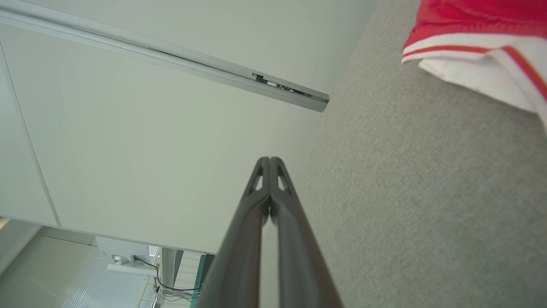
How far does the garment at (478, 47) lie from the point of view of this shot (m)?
0.109
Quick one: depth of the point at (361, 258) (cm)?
19.9
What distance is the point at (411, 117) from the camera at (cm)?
18.3
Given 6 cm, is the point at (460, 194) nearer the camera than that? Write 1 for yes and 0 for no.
0
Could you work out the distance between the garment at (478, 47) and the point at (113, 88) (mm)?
868
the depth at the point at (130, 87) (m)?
0.677
